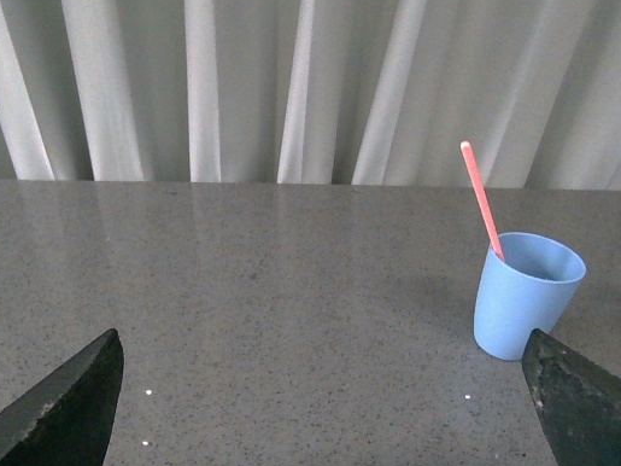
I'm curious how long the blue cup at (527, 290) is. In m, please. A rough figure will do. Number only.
0.12
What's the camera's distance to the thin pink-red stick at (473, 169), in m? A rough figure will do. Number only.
0.36
